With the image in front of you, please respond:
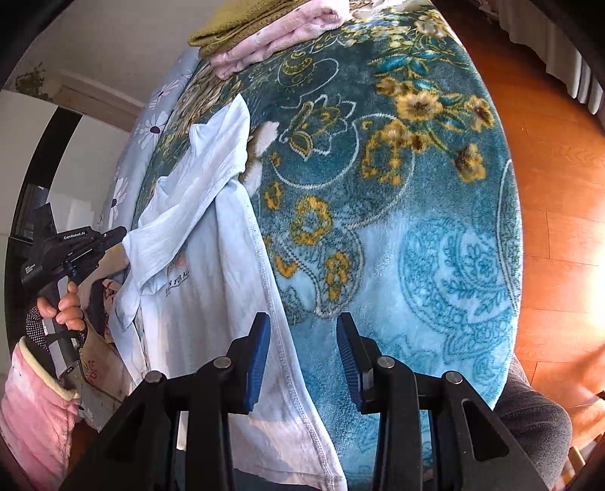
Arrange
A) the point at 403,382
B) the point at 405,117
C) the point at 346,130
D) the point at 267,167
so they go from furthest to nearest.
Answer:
the point at 267,167, the point at 346,130, the point at 405,117, the point at 403,382

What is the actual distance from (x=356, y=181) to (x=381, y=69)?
0.138 meters

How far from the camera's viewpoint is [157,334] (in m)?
0.304

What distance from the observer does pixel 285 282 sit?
18.3cm

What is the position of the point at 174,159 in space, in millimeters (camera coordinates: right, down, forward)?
(-275, -218, 413)

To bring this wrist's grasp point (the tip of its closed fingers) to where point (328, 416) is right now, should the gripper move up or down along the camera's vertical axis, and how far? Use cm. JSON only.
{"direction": "down", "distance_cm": 7.9}

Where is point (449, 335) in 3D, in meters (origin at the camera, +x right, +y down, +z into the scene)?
(0.087, 0.045, 0.113)

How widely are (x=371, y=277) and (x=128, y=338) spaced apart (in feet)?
1.710

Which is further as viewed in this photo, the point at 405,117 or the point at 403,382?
the point at 405,117

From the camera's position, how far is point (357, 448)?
0.121m

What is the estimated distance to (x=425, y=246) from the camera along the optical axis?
0.428ft

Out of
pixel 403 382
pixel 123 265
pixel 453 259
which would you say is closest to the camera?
pixel 403 382

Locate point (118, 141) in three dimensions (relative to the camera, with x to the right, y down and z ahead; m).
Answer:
(-1.454, -0.941, 1.222)

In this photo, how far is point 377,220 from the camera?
15.1cm

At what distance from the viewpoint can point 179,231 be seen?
0.278m

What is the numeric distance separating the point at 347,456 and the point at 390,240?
0.160 metres

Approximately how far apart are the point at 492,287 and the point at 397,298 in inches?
2.47

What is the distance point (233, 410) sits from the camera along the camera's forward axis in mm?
64

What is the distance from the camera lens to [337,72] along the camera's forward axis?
19.3 cm

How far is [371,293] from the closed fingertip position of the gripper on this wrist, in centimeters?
4.8

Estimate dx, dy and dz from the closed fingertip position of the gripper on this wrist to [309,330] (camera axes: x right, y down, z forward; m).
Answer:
(0.004, 0.016, 0.037)

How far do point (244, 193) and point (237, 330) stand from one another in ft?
0.437

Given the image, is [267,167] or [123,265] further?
[123,265]

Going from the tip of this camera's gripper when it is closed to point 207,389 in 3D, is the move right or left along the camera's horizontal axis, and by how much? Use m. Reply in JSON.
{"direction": "left", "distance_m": 0.032}

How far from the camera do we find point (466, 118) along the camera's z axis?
4.68 inches

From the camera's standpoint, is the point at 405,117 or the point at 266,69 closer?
the point at 405,117

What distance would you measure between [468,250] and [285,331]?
14.1 centimetres
